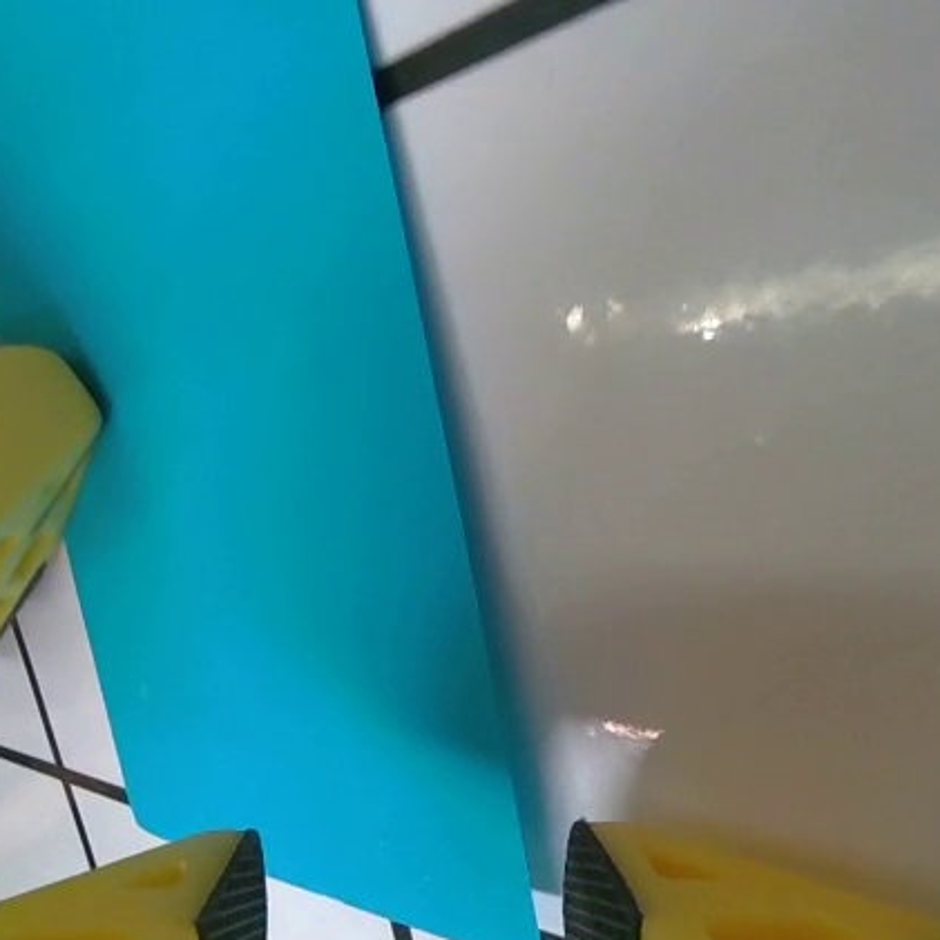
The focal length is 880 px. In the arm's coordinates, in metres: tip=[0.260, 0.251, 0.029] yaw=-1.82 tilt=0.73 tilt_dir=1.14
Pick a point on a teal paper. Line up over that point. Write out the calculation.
Teal paper: pixel (166, 177)
Going straight down, the gripper lands at: (509, 797)
Offset right in the image ≈ -0.053 m
Offset up in the image ≈ 0.071 m
Image right, in the arm's axes = (cos(yaw), sin(yaw)) = (cos(-1.82), sin(-1.82)) = (-0.247, -0.969)
Image up, in the arm's axes = (-sin(yaw), cos(yaw)) = (0.969, -0.247)
Move = offset right · image right + offset up · image up = -0.053 · (-0.247, -0.969) + 0.071 · (0.969, -0.247) = (0.082, 0.034) m
New position = tip + move = (0.260, 0.251) + (0.082, 0.034) = (0.342, 0.285) m
Length of the move = √(0.082² + 0.034²) = 0.089 m
Lined up to begin with (within 0.02 m)? 0.089 ≥ 0.02, so no
